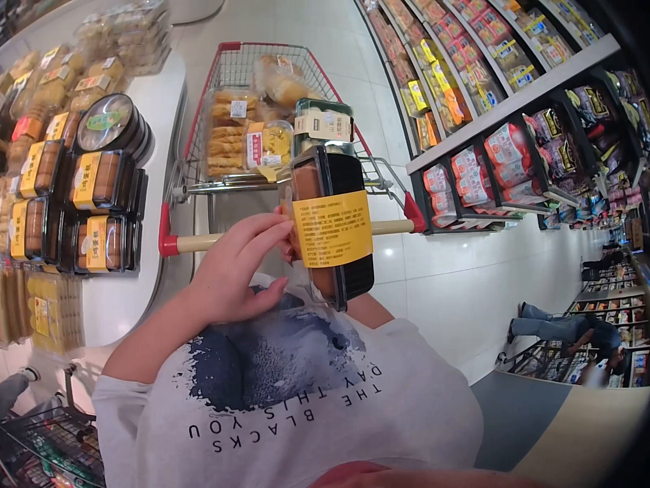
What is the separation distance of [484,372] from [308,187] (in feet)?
8.053

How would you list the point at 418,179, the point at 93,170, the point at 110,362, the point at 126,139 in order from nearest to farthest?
1. the point at 110,362
2. the point at 93,170
3. the point at 126,139
4. the point at 418,179

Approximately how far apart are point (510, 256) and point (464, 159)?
1.436 metres

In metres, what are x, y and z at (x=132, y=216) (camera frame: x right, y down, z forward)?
(-0.493, -0.071, 0.499)

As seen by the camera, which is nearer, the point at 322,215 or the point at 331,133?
the point at 322,215

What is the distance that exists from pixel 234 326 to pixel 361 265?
5.98 inches

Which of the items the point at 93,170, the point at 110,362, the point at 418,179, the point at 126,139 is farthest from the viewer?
the point at 418,179

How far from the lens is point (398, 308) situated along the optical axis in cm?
159.8

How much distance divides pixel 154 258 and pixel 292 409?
1.917 feet

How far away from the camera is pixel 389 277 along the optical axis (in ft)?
5.301

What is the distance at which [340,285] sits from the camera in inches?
9.09

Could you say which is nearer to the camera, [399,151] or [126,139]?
[126,139]

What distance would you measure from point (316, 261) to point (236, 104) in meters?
0.522

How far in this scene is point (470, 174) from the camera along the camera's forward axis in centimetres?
126.8

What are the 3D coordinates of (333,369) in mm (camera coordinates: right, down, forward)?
(11, 122, 220)

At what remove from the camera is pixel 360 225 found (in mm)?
229

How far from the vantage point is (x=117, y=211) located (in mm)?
425

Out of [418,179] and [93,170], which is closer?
[93,170]

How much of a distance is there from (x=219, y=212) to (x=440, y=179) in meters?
1.425

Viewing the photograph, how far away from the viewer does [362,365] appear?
233 mm

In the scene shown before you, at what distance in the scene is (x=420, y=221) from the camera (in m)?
0.505

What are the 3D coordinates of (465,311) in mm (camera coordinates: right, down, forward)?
(1159, 543, 1752)

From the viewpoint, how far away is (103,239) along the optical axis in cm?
39.8
